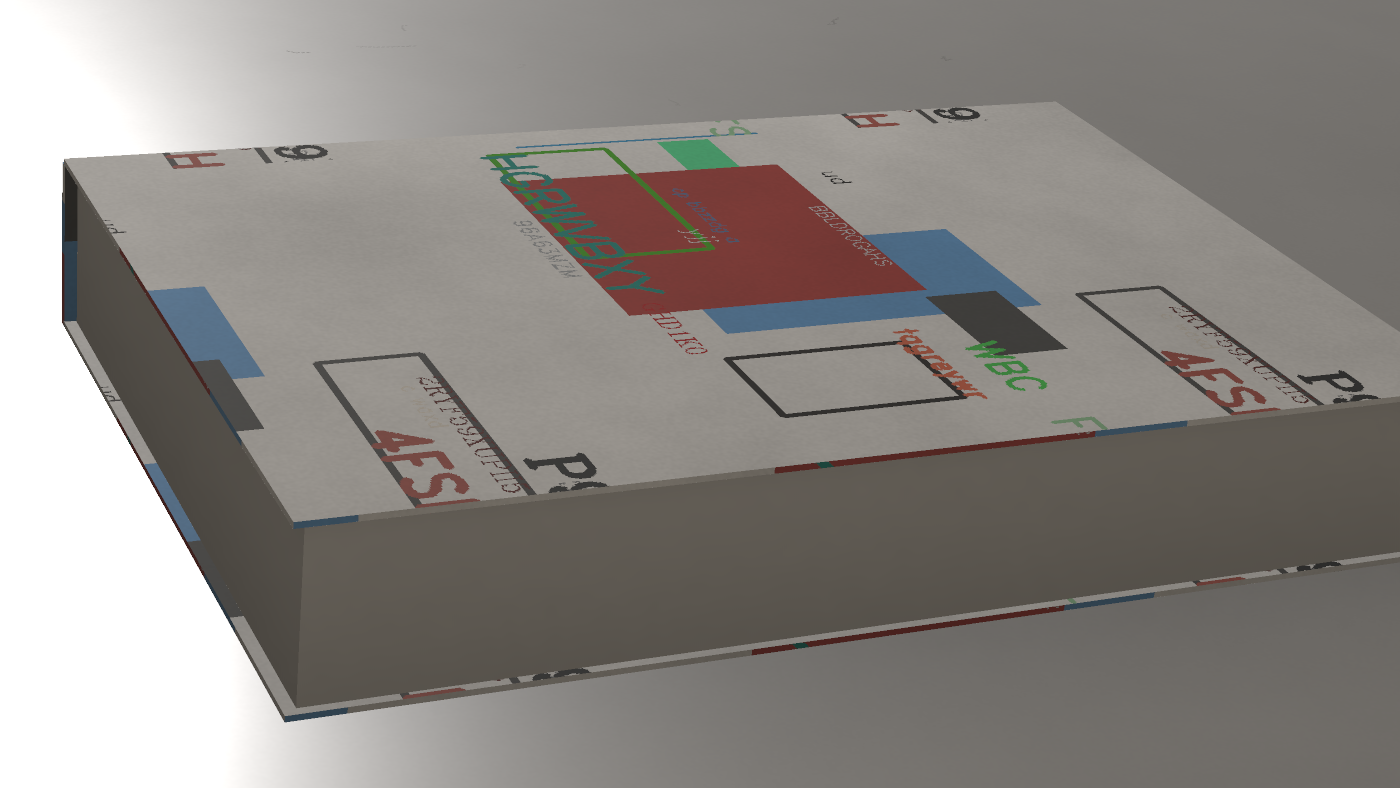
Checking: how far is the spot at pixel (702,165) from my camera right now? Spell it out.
four hundred ninety-six millimetres

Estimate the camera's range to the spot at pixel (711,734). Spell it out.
three hundred eighty-four millimetres

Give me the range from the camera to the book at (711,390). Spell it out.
four hundred twelve millimetres

